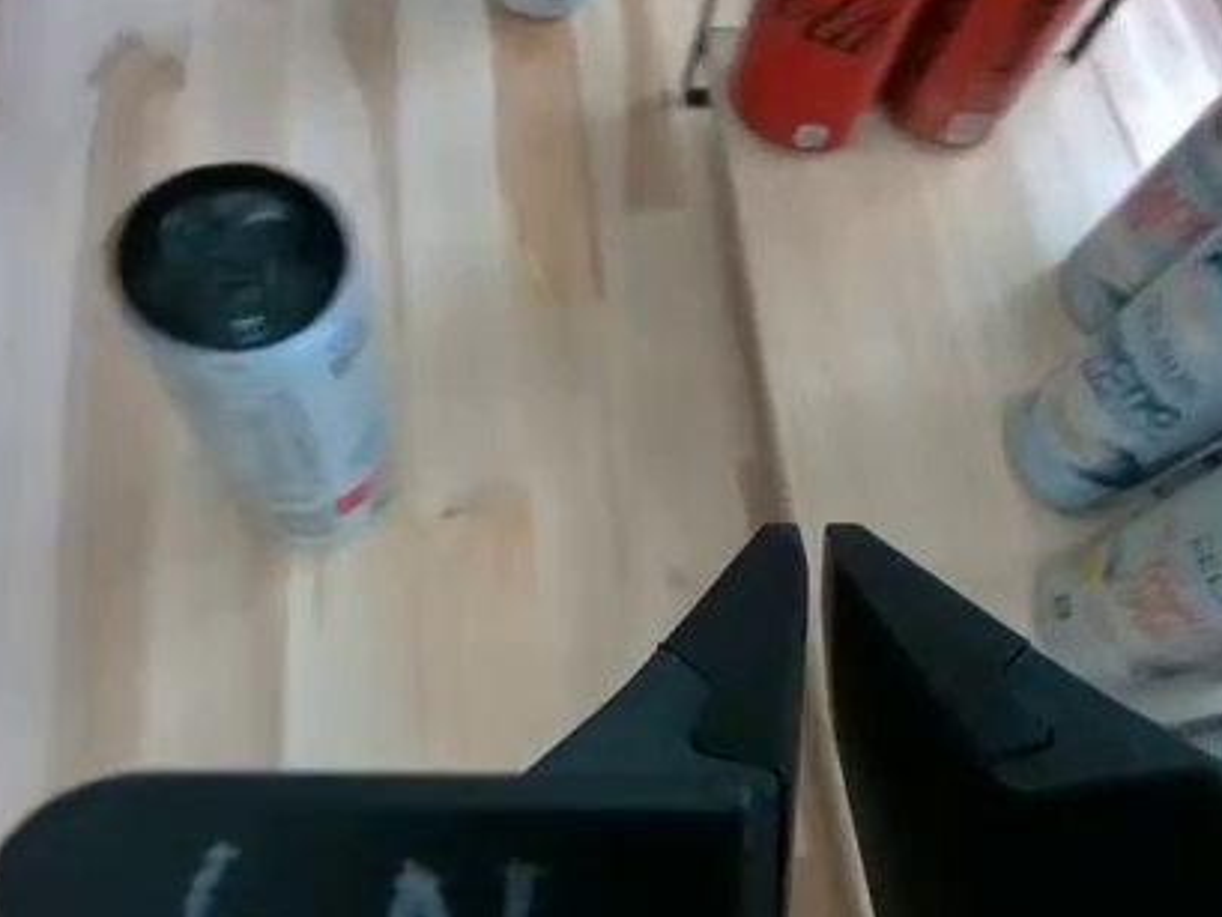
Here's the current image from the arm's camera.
Would you mind estimating how wide the tall can at (237, 267) is? Answer in inches. Leave out the unit.
2.1
What's the z-distance of the tall can at (237, 267) from the camera? Answer in inches. Leave out the unit.
9.3
